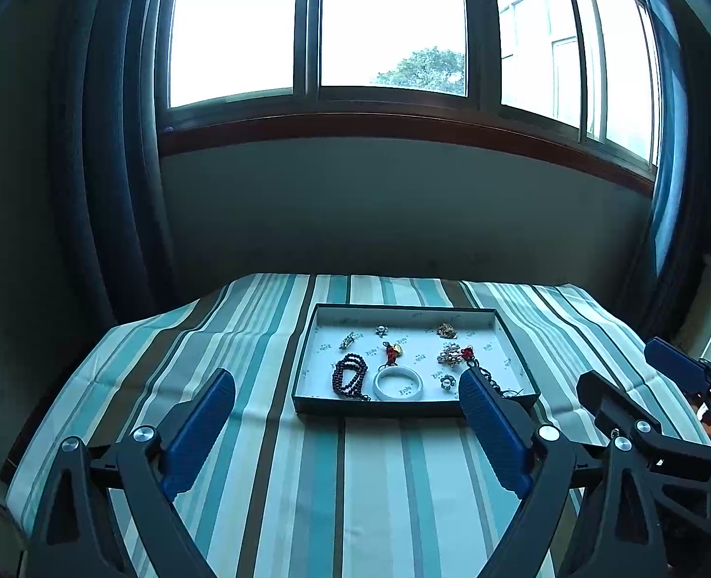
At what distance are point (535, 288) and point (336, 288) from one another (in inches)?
21.07

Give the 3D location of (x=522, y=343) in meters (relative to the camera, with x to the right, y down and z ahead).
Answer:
(0.314, 0.101, 0.486)

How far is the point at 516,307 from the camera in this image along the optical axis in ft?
2.04

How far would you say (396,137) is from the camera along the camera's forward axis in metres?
0.77

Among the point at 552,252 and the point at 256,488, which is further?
the point at 552,252

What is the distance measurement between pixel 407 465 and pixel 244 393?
24.1cm

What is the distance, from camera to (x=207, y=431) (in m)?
0.08

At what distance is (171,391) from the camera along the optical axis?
360 millimetres

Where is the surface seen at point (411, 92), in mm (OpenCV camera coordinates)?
(190, -656, 820)

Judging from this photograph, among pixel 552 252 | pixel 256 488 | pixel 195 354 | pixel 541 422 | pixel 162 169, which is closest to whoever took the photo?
pixel 256 488

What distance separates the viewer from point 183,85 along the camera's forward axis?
2.434 feet

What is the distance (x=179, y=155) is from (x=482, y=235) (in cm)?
103.5

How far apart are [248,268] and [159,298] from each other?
0.34 m

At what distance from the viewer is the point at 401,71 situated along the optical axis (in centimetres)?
80.2

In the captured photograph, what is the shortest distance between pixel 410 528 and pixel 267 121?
3.100 feet

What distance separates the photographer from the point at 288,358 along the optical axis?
17.81 inches

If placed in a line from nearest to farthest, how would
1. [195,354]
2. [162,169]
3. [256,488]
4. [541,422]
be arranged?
[256,488] → [541,422] → [195,354] → [162,169]

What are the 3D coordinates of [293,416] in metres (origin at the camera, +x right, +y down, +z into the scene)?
(-0.080, 0.165, 0.353)

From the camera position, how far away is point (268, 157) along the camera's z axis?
31.21 inches

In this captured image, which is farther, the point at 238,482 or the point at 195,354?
the point at 195,354

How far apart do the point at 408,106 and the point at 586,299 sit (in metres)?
0.78

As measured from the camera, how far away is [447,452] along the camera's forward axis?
308 millimetres

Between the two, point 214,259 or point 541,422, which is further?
point 214,259
